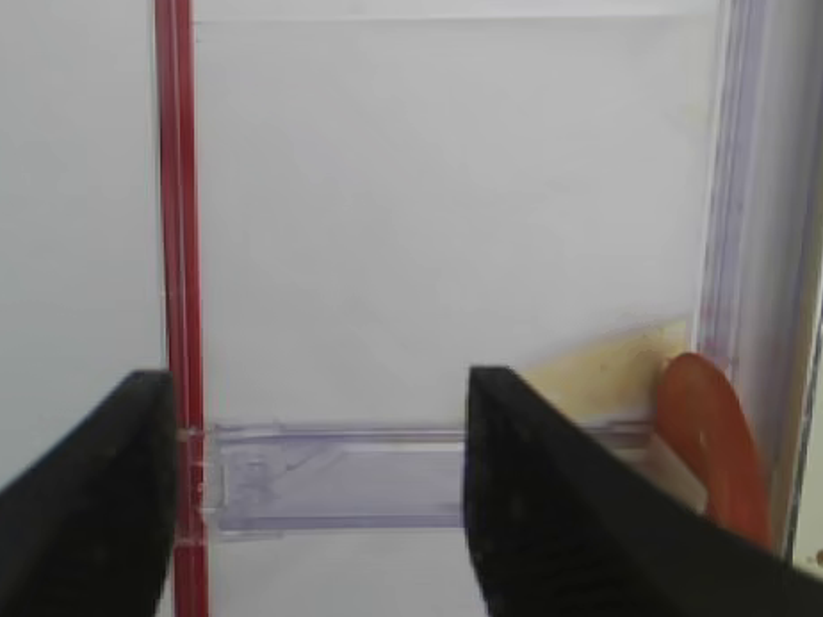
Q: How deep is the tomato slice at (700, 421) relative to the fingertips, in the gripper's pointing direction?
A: 10.1 centimetres
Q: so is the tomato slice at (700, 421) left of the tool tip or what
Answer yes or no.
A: No
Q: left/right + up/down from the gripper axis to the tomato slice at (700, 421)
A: 10.5 centimetres right, 6.6 centimetres down
